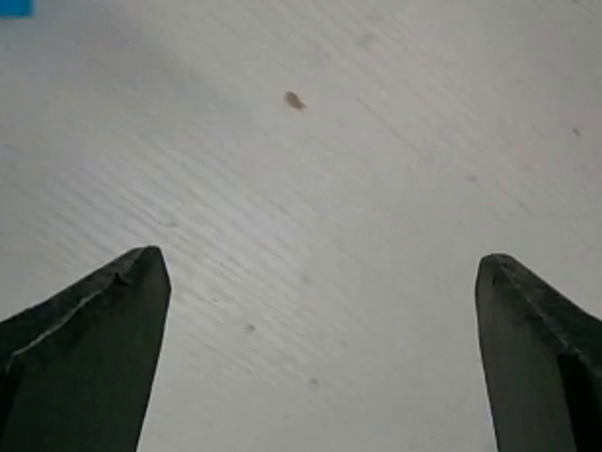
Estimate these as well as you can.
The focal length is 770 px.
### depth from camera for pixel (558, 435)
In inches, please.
about 3.6 inches

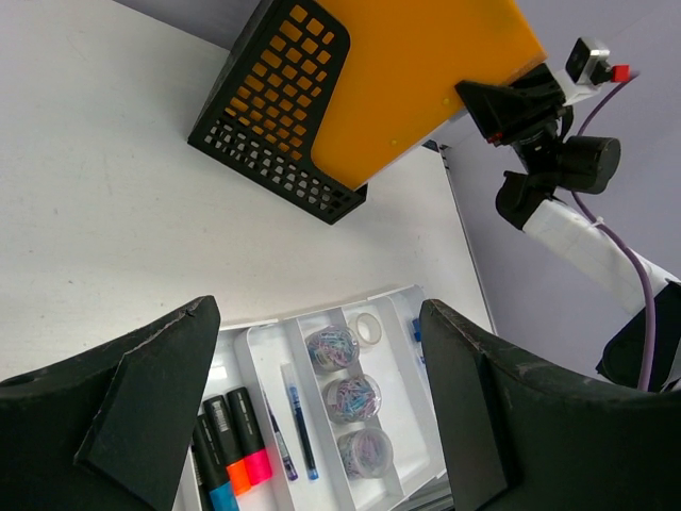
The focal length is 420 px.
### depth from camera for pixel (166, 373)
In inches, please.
about 4.2 inches

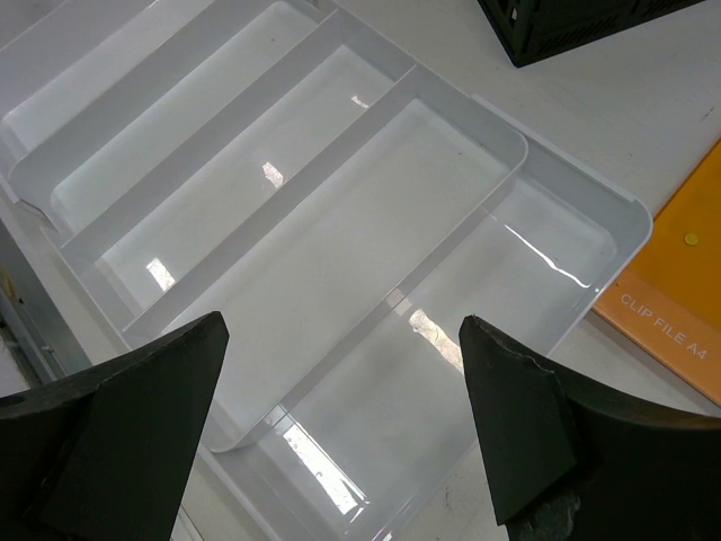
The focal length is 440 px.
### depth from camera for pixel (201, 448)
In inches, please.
about 9.4 inches

